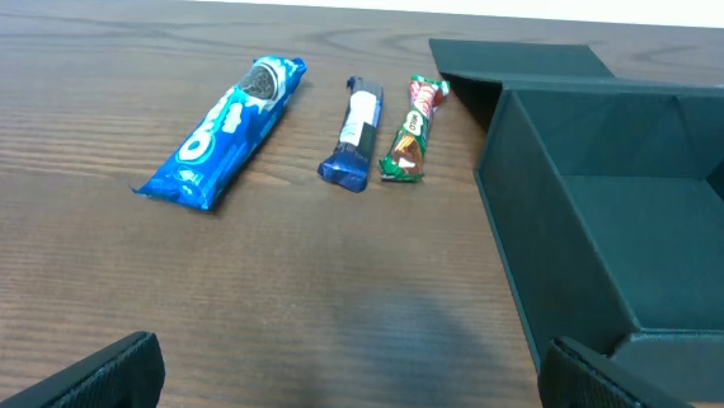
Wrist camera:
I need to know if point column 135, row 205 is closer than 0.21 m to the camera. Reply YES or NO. NO
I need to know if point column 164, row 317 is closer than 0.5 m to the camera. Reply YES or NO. YES
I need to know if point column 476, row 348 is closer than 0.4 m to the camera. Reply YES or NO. YES
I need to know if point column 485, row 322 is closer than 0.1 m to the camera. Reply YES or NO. NO
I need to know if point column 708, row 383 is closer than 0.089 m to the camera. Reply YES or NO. NO
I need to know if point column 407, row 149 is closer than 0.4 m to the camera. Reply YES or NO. YES
